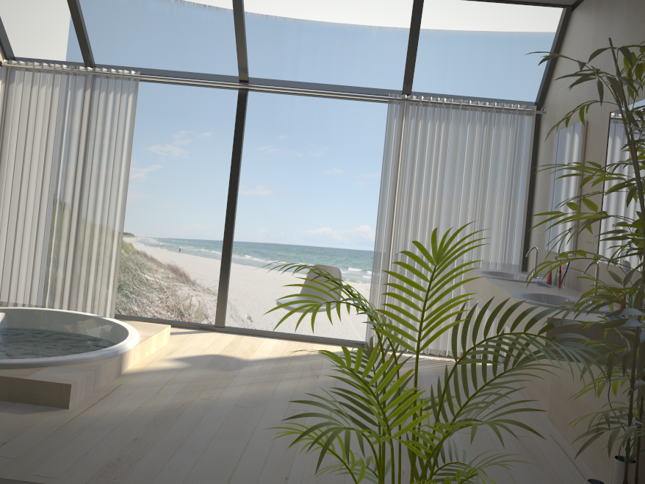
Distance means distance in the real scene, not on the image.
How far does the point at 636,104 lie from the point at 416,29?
2006mm

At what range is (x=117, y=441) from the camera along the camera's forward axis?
304 centimetres

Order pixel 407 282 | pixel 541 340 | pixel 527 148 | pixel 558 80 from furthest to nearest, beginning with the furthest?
1. pixel 527 148
2. pixel 558 80
3. pixel 541 340
4. pixel 407 282

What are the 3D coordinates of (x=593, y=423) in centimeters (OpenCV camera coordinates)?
(133, 88, 325)

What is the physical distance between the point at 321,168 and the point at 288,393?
11978mm

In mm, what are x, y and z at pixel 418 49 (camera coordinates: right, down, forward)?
(2301, -4605, 15264)

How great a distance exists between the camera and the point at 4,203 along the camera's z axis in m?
5.49

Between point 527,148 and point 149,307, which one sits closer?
point 527,148

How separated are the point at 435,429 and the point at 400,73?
14.6m

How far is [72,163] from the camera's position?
547 cm

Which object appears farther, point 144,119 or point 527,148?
point 144,119

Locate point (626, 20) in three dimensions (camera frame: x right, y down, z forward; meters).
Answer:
(1.70, -1.24, 3.53)

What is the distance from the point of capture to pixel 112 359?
3.92 m

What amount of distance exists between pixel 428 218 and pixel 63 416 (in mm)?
3113

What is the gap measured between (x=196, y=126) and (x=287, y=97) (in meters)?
2.28

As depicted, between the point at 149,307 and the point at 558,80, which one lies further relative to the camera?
the point at 149,307

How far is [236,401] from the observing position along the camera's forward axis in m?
3.76

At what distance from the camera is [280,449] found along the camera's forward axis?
313cm

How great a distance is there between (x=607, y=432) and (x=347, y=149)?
509 inches

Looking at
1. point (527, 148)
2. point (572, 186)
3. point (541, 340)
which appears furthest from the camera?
point (527, 148)

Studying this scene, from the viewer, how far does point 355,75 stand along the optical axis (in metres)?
15.5

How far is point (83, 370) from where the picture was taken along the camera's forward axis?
3.64 meters

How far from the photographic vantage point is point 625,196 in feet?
11.1
